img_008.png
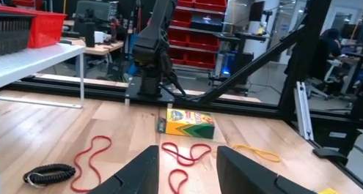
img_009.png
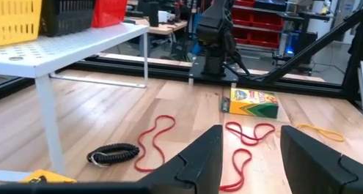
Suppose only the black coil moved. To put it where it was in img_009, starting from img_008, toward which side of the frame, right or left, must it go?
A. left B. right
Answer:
B
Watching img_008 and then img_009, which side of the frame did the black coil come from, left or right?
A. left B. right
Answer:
A
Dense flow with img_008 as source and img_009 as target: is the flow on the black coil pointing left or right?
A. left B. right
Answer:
B
